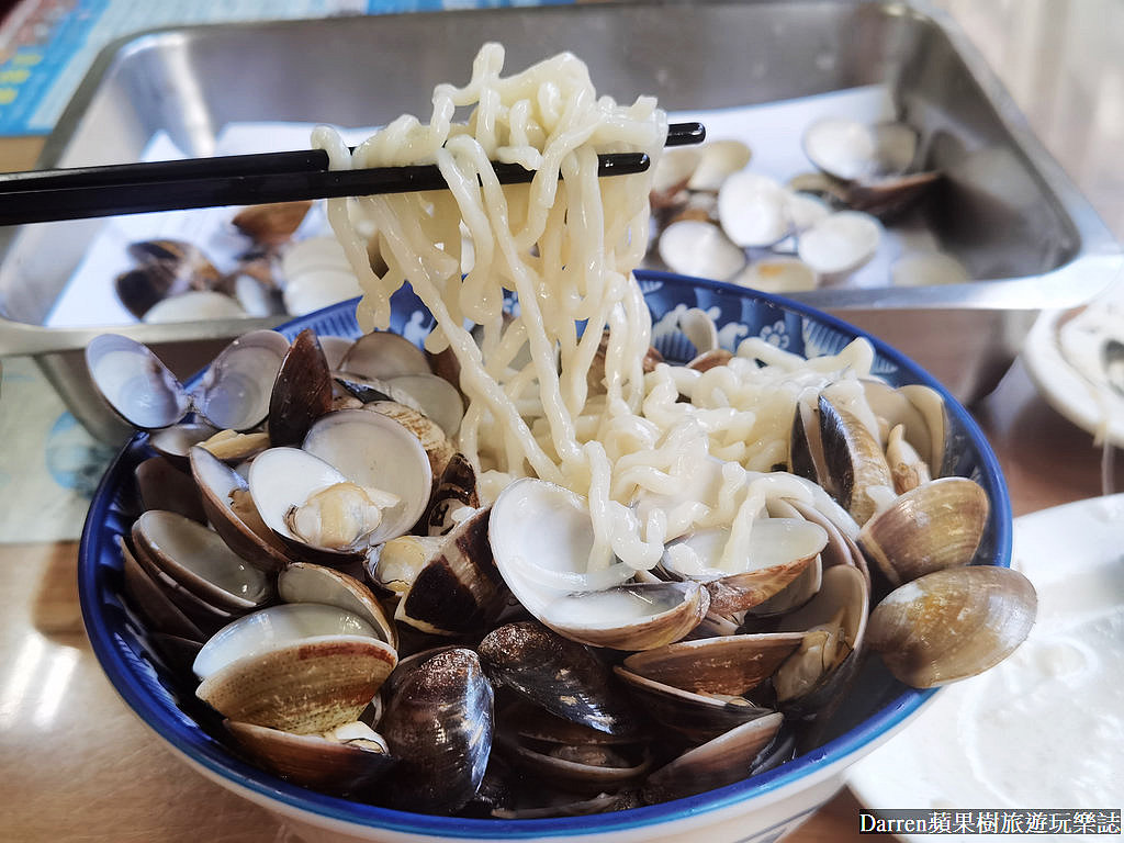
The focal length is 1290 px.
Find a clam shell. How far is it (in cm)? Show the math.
Pixel: (301, 683)
Edges: (200, 698), (393, 664)
Size in the image = sqrt((393 - 200)^2 + (698 - 664)^2) = 196 px
True size ≈ 4.0 cm
Distance from the camera = focal length * true size / size in the image = 1290 * 4.0 / 196 = 26.3 cm
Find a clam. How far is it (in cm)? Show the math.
Pixel: (566, 577)
Edges: (493, 510), (676, 639)
Size in the image = sqrt((676 - 493)^2 + (639 - 510)^2) = 224 px
True size ≈ 5.1 cm
Distance from the camera = focal length * true size / size in the image = 1290 * 5.1 / 224 = 29.4 cm
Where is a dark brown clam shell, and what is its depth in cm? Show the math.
Pixel: (558, 675)
Edges: (486, 636), (638, 722)
Size in the image = sqrt((638 - 486)^2 + (722 - 636)^2) = 175 px
True size ≈ 3.7 cm
Distance from the camera = focal length * true size / size in the image = 1290 * 3.7 / 175 = 27.3 cm
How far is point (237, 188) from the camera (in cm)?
29.7
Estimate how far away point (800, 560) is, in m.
0.286
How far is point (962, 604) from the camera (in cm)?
27.4
